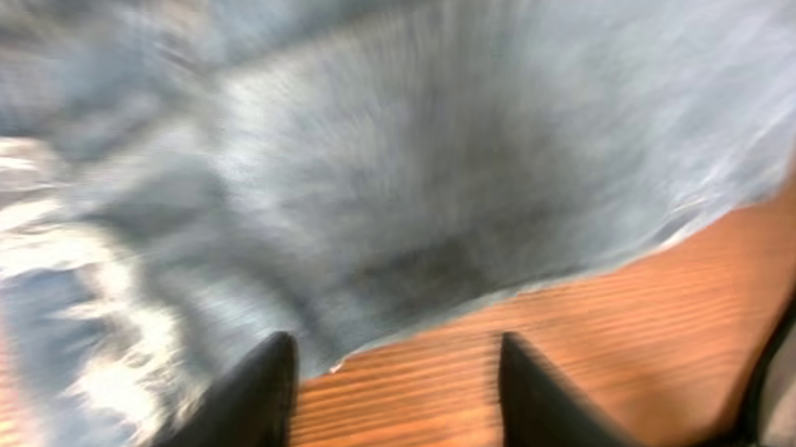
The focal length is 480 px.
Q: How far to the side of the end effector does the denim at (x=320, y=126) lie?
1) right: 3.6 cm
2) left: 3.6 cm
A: 2
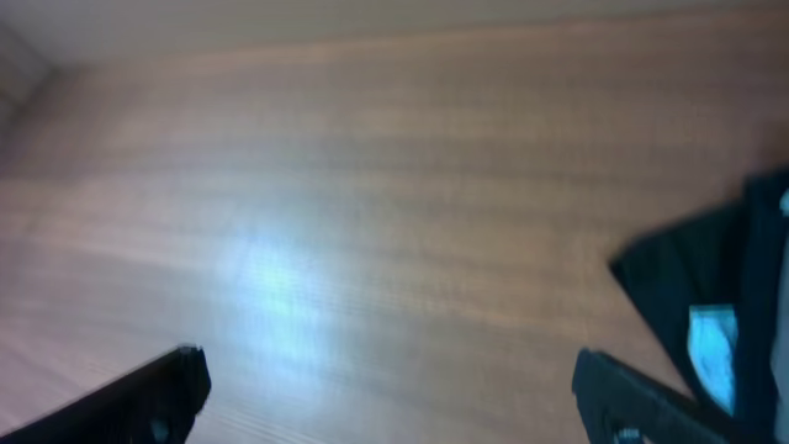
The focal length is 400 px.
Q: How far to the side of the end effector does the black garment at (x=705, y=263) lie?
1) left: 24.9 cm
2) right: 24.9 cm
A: 2
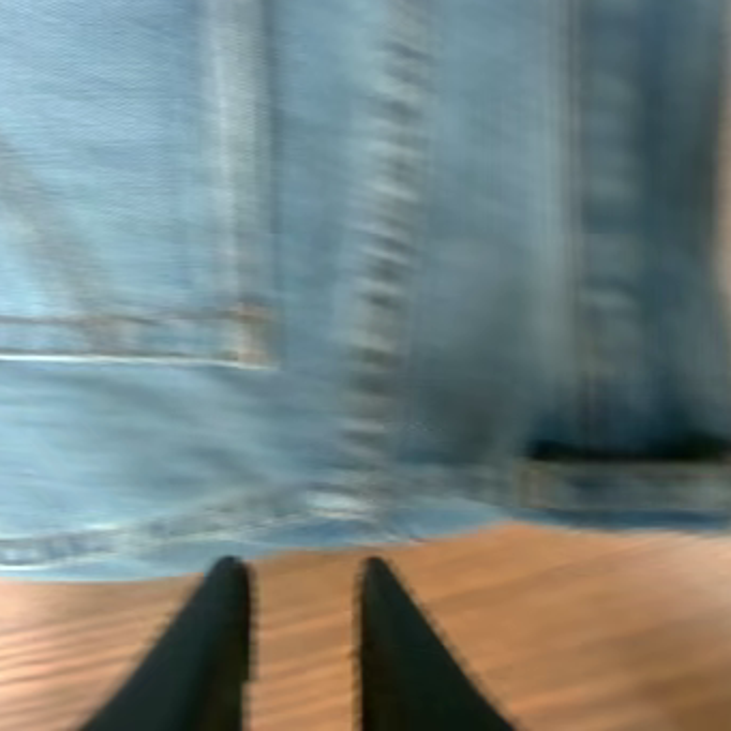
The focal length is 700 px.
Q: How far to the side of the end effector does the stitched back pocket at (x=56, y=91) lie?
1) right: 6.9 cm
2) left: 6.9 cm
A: 2
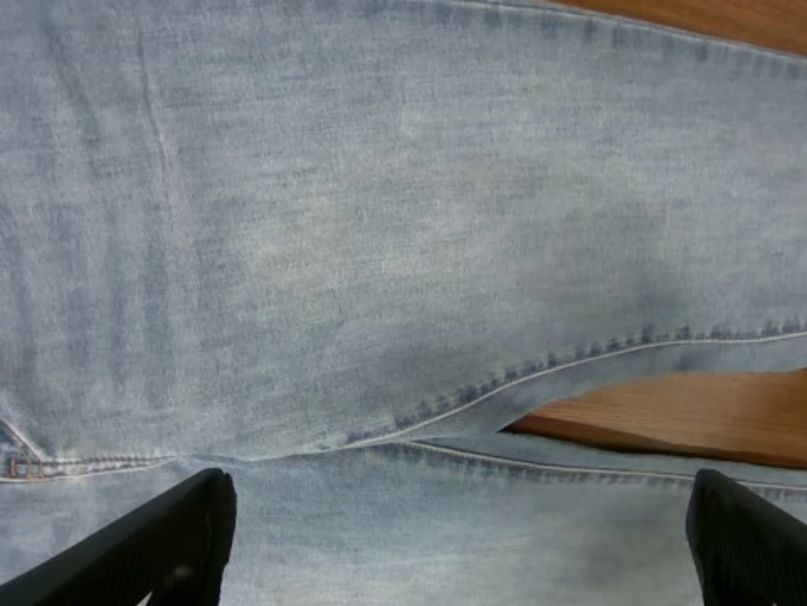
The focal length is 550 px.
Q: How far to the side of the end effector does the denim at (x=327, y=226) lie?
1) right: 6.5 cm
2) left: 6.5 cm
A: 2
